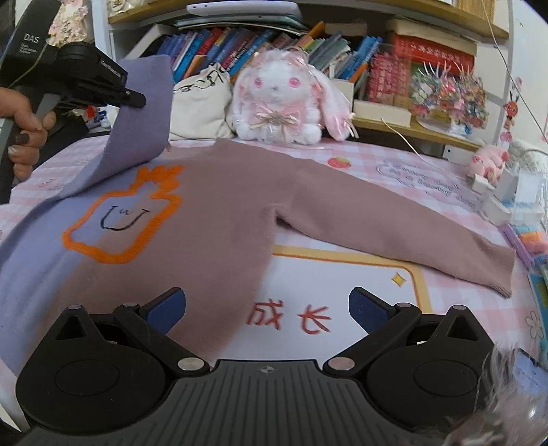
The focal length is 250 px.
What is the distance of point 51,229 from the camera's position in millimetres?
270

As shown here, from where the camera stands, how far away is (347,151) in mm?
430

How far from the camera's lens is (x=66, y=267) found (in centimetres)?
21.6

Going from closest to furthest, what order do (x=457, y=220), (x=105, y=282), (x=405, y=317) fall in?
(x=405, y=317)
(x=105, y=282)
(x=457, y=220)

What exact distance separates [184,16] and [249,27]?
20.9 cm

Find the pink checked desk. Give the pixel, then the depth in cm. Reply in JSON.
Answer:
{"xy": [428, 192], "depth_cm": 32.7}

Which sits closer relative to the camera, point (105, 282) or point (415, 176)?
point (105, 282)

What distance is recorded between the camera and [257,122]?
434 millimetres

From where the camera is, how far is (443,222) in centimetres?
25.9

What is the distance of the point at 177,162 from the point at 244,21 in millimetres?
339

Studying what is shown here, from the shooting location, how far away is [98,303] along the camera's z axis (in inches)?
7.36

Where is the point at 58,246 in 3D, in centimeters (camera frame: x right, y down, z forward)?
(-25.7, 2.2, 24.2)

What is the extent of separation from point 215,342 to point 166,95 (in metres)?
0.284

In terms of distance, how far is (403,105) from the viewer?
451 mm

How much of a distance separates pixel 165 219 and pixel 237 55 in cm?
43.5

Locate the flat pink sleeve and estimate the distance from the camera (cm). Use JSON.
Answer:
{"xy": [394, 233], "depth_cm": 24.1}

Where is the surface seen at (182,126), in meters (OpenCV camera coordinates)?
(-0.172, -0.212, 0.485)

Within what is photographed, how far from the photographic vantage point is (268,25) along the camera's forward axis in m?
0.396

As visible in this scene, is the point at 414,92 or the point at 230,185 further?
the point at 414,92
